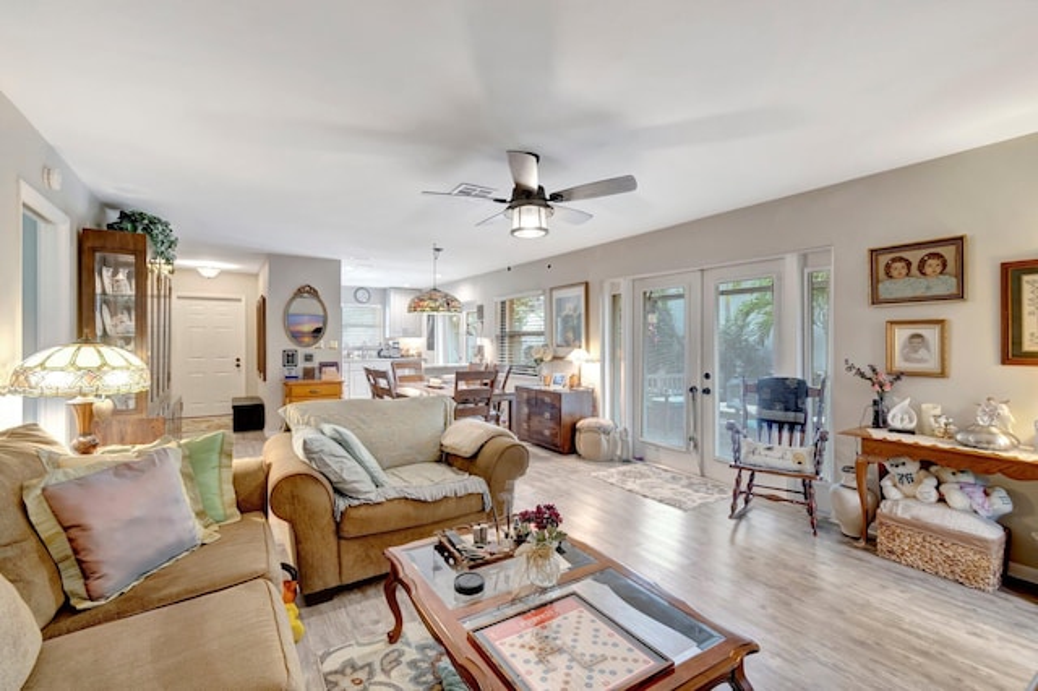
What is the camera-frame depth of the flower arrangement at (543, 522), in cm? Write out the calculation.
Opposite edges: (515, 533), (565, 533)
Real size parallel to the image plane ~ 19.2 cm
Apparent size = 565 - 515 = 50 px
Focal length ~ 470 px
Distance = focal length * real size / apparent size = 470 * 19.2 / 50 = 180.5 cm
